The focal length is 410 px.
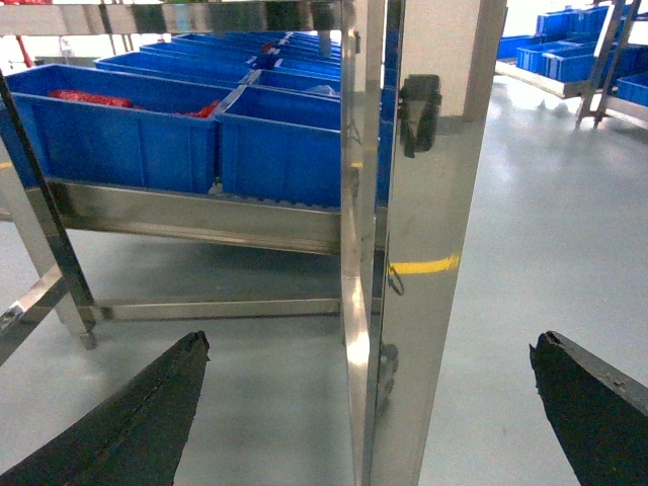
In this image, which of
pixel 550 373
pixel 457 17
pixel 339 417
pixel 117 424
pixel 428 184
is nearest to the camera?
pixel 117 424

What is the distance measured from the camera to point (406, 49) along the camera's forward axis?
147 millimetres

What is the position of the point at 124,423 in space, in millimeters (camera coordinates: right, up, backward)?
(-36, -30, -71)

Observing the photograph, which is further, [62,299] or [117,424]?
[62,299]

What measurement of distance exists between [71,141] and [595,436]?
96.6 centimetres

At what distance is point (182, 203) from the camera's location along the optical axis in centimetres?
84.1

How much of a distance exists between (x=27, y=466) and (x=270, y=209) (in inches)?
31.82

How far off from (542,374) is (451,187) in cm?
10.1

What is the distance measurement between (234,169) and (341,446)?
0.585m

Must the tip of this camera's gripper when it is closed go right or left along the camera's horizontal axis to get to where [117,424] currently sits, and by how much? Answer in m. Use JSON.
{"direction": "left", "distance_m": 0.046}

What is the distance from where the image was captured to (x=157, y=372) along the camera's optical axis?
0.084 metres

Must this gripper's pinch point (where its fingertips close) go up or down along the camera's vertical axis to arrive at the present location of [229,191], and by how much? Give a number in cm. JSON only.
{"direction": "up", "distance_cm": 15.5}

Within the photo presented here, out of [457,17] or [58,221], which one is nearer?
[457,17]

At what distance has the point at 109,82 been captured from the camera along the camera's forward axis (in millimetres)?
1052

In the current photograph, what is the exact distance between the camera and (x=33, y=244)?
0.804 metres

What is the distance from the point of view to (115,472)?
6.9cm

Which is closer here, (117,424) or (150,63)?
(117,424)

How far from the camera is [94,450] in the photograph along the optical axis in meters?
0.065

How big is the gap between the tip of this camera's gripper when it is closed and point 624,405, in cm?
5.3

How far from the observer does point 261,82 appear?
1.383 meters

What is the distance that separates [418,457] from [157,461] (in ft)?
0.893

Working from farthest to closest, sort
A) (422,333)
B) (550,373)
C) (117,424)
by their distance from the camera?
(422,333) → (550,373) → (117,424)

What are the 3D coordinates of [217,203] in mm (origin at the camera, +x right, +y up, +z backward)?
(-236, 102, -845)

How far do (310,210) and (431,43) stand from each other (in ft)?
2.409

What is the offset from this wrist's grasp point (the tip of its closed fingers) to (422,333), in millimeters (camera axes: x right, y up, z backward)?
(42, -23, -123)

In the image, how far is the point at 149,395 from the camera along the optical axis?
0.254 ft

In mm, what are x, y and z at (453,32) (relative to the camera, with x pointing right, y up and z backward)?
(44, 78, -143)
